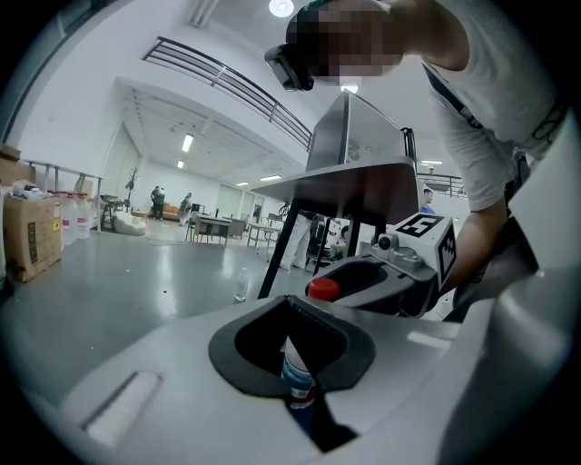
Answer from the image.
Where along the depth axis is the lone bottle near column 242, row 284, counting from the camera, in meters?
0.895 m.
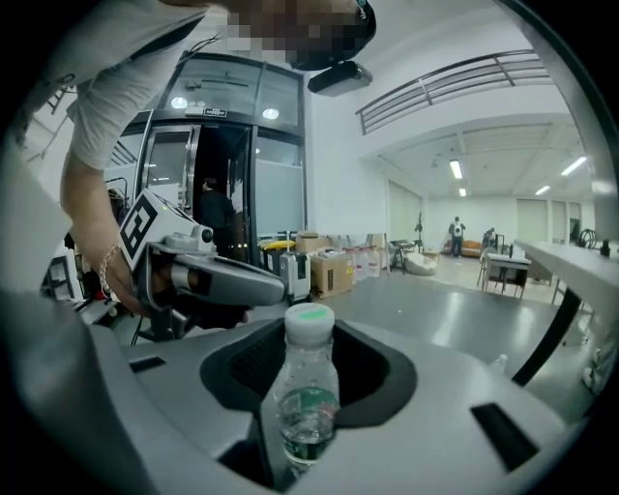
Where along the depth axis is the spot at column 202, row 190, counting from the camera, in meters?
1.699 m.
